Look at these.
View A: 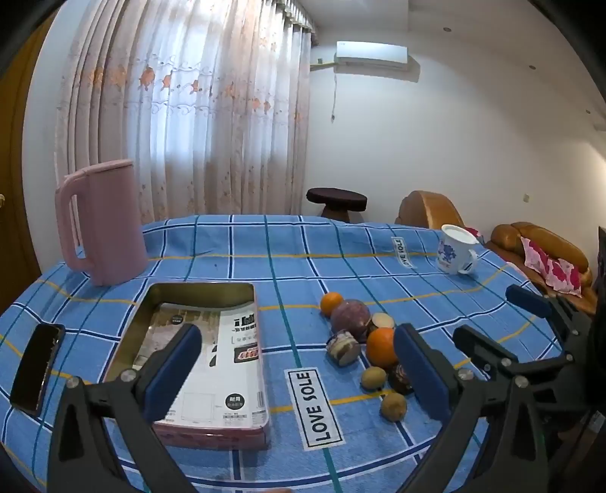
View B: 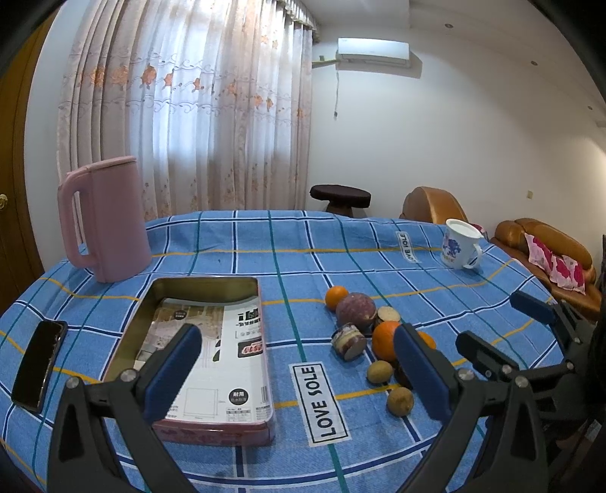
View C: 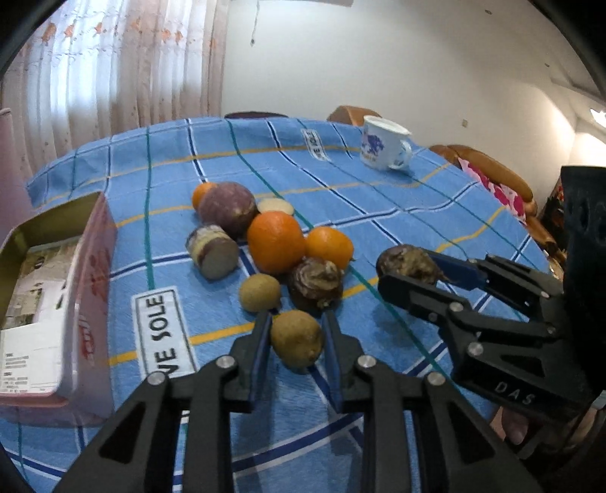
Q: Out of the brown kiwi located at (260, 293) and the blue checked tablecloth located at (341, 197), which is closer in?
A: the brown kiwi
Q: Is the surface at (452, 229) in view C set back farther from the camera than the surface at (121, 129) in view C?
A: No.
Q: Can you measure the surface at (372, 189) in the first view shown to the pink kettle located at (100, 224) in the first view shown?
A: Roughly 2.59 m.
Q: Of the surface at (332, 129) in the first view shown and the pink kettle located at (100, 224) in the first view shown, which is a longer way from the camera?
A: The surface at (332, 129) in the first view shown is further.
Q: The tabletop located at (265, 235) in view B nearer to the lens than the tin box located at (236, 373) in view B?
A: No.
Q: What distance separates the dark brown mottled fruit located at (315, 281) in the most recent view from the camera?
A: Somewhere near 0.15 m.
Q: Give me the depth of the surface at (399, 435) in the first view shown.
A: Looks like 0.16 m.
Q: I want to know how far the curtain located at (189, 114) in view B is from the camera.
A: Maybe 0.99 m.
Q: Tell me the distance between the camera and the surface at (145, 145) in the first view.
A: Estimated at 0.80 m.
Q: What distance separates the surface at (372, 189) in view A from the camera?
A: Looks like 2.46 m.
